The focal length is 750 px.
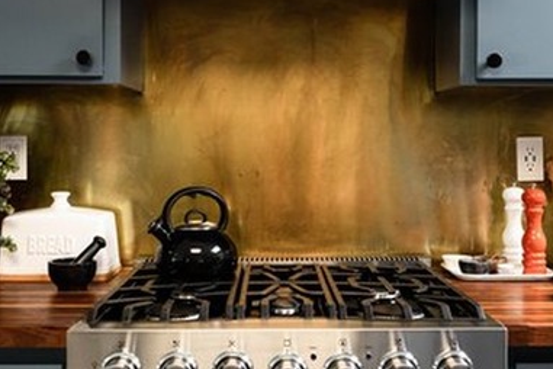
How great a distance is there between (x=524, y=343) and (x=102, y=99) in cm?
124

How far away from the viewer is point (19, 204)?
6.72 ft

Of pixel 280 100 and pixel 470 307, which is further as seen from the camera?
pixel 280 100

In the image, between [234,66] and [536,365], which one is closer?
[536,365]

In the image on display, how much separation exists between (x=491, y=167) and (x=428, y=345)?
82 centimetres

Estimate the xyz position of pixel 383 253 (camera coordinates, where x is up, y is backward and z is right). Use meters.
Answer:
(-0.19, -2.05, 0.29)

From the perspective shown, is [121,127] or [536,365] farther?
[121,127]

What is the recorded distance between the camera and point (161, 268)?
177 centimetres

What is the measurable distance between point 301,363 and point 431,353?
237mm

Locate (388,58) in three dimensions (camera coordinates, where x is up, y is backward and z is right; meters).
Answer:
(0.34, -2.03, 0.30)

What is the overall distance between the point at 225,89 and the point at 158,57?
0.20m

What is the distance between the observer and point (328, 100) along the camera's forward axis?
2033 mm

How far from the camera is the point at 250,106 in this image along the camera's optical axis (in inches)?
80.0

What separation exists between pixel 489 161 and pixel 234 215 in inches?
28.0

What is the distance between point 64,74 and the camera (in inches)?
66.9

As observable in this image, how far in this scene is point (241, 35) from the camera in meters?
2.02

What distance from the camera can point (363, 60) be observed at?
2028 millimetres

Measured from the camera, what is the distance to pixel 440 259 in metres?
2.04

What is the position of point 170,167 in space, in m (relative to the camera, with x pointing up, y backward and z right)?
(0.05, -2.04, -0.29)

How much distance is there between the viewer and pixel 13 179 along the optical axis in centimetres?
203

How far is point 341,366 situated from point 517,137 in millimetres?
992
